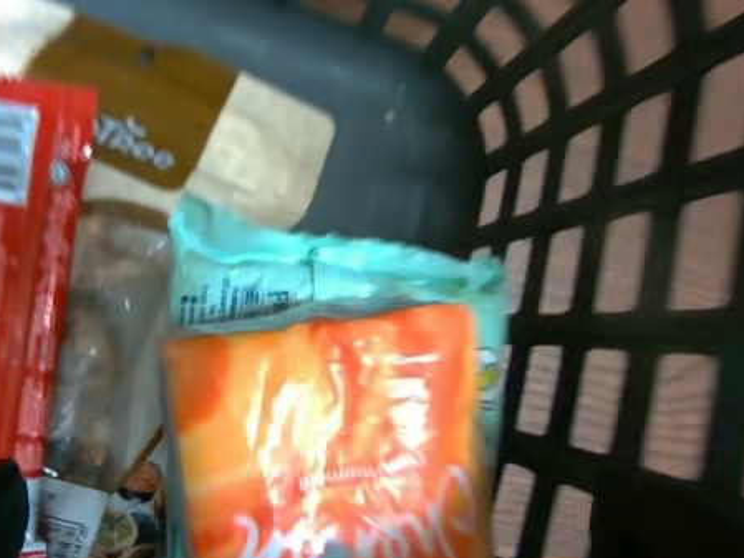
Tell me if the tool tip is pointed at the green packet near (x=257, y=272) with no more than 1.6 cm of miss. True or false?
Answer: false
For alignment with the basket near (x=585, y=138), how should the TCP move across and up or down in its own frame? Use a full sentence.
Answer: It's 9 cm to the right and 4 cm up in the gripper's frame.
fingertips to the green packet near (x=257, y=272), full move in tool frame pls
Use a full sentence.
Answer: Move the gripper 1 cm to the left, 3 cm up and 3 cm forward.
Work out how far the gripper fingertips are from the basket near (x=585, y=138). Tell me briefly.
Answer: The basket near (x=585, y=138) lies roughly 14 cm from the fingertips.
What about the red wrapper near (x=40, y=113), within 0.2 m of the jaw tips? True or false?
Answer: true
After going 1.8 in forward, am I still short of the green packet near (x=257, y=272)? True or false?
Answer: false
